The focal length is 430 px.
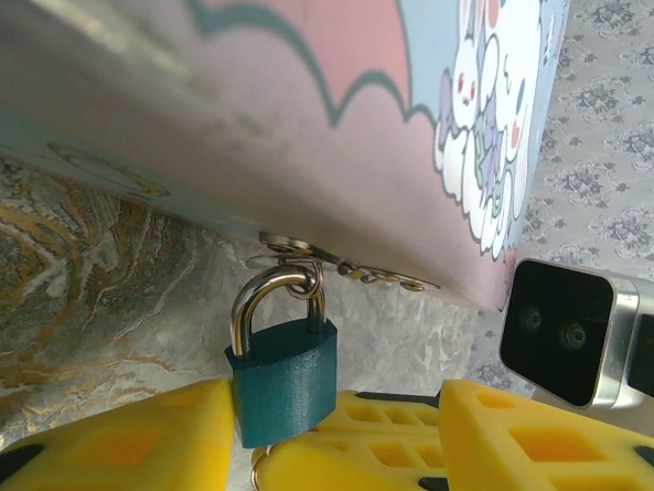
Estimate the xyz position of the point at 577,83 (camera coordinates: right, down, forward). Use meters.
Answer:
(0.340, -0.220, 0.582)

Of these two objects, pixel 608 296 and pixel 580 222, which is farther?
pixel 580 222

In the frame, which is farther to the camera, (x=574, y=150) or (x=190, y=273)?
(x=574, y=150)

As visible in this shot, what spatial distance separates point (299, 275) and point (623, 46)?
0.661 metres

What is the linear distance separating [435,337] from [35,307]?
1.163 feet

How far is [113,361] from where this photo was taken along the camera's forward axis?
10.4 centimetres

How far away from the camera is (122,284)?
0.102 m

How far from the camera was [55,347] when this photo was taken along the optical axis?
91 mm

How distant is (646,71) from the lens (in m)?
0.545

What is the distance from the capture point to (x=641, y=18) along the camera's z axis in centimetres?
55.3

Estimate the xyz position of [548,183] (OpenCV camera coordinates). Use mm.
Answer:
(302, -84, 587)

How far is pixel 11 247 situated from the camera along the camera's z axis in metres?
0.080

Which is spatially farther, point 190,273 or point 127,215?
point 190,273

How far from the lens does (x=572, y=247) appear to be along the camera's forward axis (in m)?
0.566

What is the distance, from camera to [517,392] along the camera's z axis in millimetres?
561

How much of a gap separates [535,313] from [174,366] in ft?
0.370

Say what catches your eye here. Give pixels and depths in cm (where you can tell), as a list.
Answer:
- small teal padlock (283, 381): 9.1 cm
- cartoon tin (338, 74)

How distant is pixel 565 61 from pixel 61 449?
2.310ft
